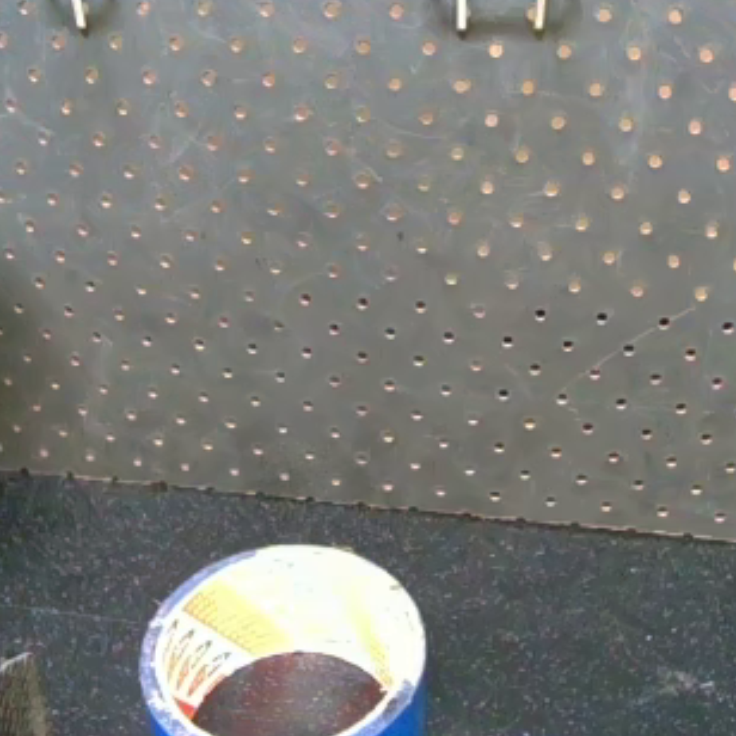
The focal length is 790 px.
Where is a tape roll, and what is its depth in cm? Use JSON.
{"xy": [283, 603], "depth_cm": 27.8}
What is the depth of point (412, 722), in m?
0.23
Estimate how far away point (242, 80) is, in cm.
31.2
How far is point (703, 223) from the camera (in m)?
0.30
